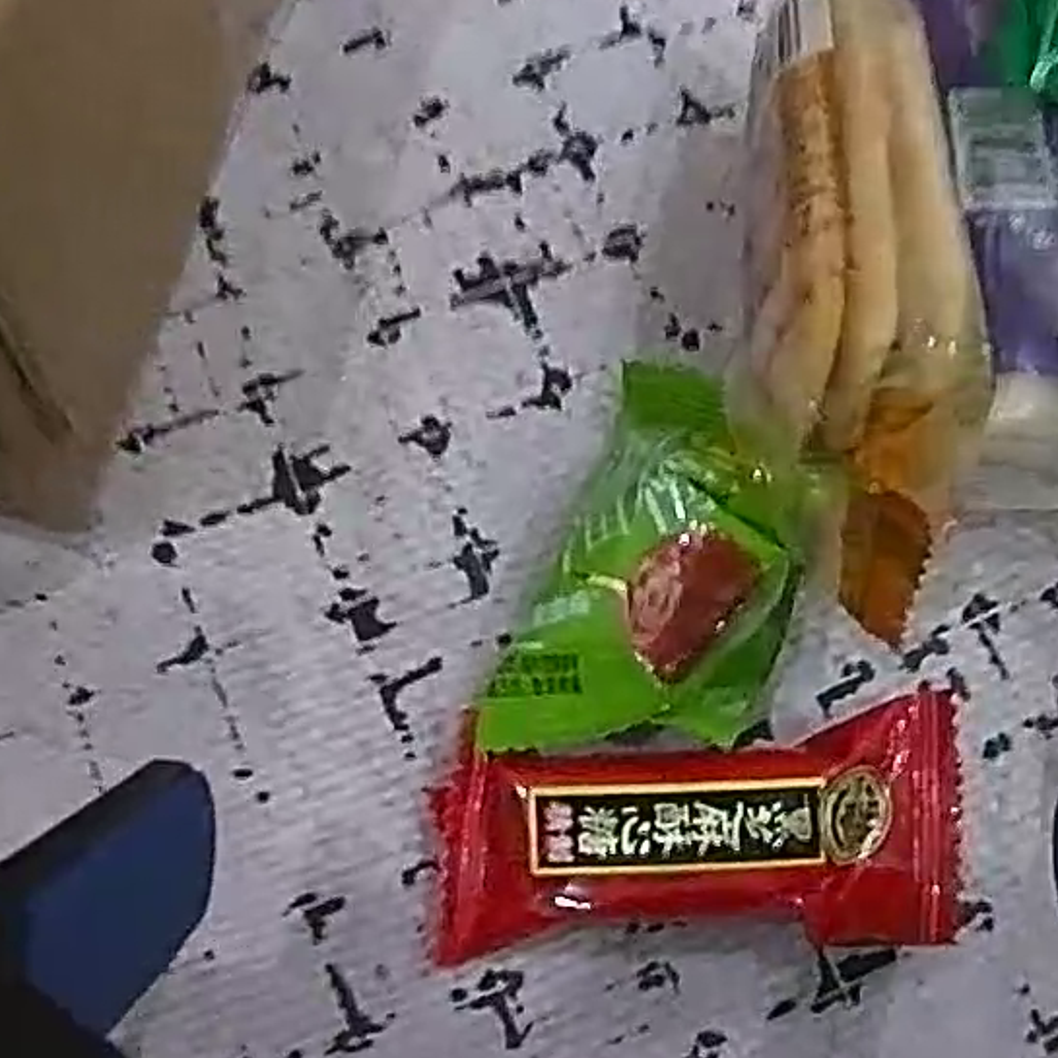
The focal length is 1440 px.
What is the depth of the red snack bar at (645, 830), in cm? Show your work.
Real size ≈ 6.7 cm
Endpoints: (438, 842), (961, 814)
Size in the image = √((961 - 438)² + (842 - 814)²) = 524 px
Distance = focal length × real size / size in the image = 1440 × 6.7 / 524 = 18.4 cm
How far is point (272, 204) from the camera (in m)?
0.234
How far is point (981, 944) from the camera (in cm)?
18.3
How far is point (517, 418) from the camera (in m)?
0.214
